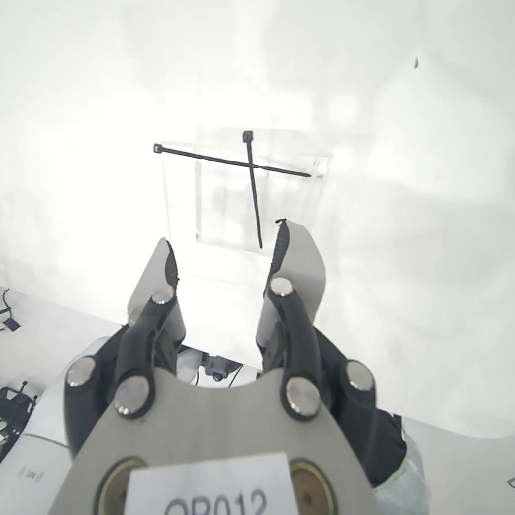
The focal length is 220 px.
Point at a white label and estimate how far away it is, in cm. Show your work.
Position in the image: (255, 485)
Opposite edges: (128, 483), (291, 483)
Size in the image = 291 - 128 = 163 px
Physical size ~ 3.3 cm
Depth = focal length * physical size / size in the image = 220 * 3.3 / 163 = 4.5 cm
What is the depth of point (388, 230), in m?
0.152
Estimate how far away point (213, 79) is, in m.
0.137
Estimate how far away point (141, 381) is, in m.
0.059
